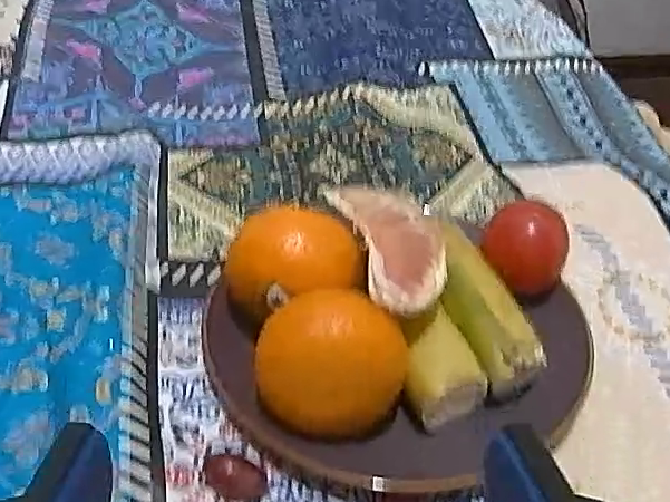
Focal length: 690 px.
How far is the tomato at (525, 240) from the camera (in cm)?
37.0
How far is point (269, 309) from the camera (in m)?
0.313
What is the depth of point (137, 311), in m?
0.341
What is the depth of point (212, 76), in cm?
55.1
